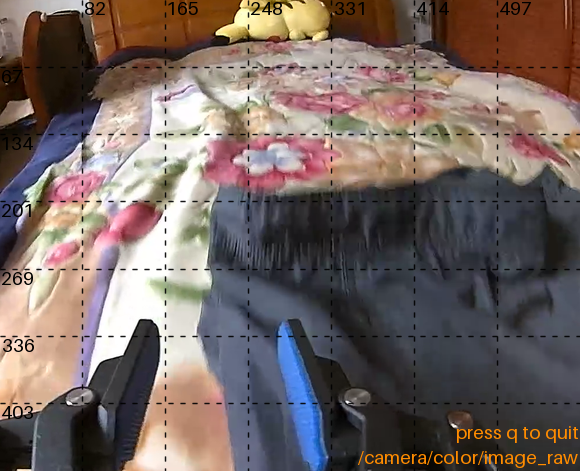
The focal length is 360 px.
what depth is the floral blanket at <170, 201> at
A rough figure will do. 42 centimeters
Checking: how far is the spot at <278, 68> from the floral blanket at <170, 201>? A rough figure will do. 76 centimeters
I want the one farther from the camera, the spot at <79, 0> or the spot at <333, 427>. The spot at <79, 0>
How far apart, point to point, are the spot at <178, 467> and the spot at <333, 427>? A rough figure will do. 16 centimeters
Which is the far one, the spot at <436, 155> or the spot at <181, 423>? The spot at <436, 155>
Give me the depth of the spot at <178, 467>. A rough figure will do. 17 centimeters
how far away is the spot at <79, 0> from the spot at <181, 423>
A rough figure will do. 174 centimeters
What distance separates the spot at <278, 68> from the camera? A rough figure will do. 101 centimeters
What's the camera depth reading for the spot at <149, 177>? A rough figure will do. 48 centimeters
